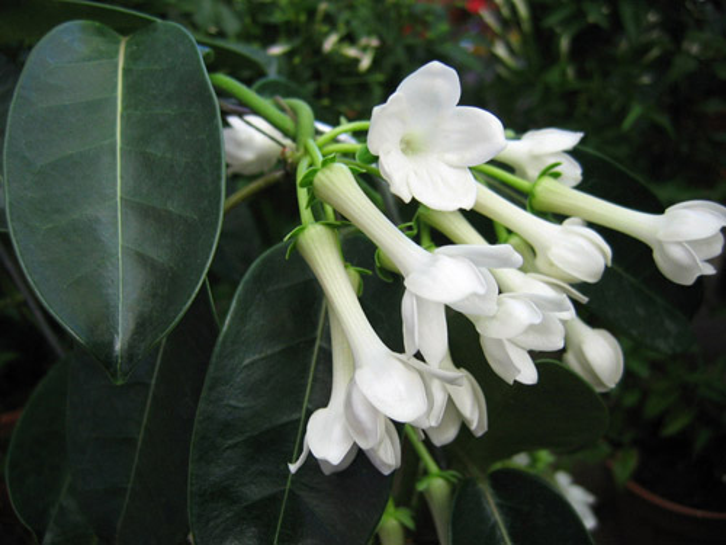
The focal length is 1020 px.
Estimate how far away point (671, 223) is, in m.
0.217
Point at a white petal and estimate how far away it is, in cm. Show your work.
Location: (484, 255)
Edge pixels: (436, 249), (520, 259)
Size in the image = √((520 - 436)² + (259 - 249)²) = 85 px
Physical size ≈ 1.6 cm
Distance = focal length × physical size / size in the image = 1020 × 1.6 / 85 = 19.2 cm
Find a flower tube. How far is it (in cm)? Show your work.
Location: (420, 266)
Edge pixels: (320, 172), (488, 314)
Size in the image = √((488 - 320)² + (314 - 172)²) = 220 px
Physical size ≈ 4.1 cm
Distance = focal length × physical size / size in the image = 1020 × 4.1 / 220 = 19.0 cm
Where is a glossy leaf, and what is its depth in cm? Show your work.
Location: (636, 269)
Edge pixels: (596, 153), (664, 352)
Size in the image = √((664 - 596)² + (352 - 153)²) = 210 px
Physical size ≈ 5.4 cm
Distance = focal length × physical size / size in the image = 1020 × 5.4 / 210 = 26.2 cm
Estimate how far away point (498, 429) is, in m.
0.236
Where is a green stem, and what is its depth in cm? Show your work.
Location: (254, 102)
Edge pixels: (211, 74), (294, 130)
Size in the image = √((294 - 211)² + (130 - 74)²) = 100 px
Physical size ≈ 2.4 cm
Distance = focal length × physical size / size in the image = 1020 × 2.4 / 100 = 24.5 cm
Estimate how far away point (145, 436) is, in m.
0.235
